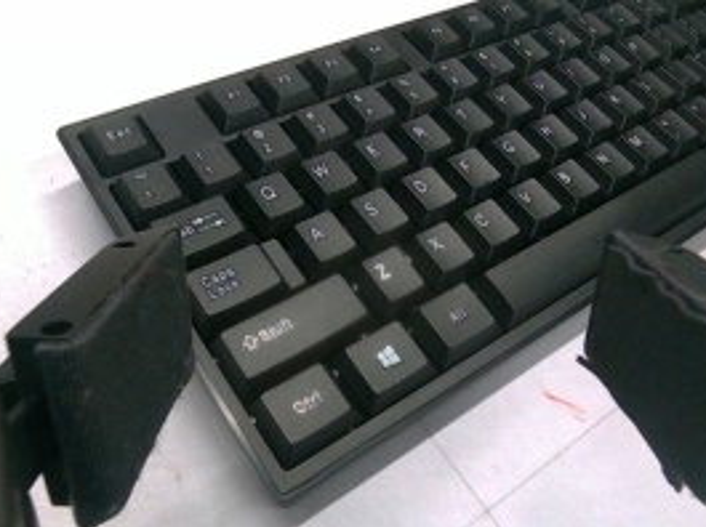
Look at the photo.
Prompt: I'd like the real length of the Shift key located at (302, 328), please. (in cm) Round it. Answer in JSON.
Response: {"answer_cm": 4}

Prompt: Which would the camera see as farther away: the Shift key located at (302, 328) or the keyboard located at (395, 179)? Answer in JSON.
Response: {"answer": "keyboard"}

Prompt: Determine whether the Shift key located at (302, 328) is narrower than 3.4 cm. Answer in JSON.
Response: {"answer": true}

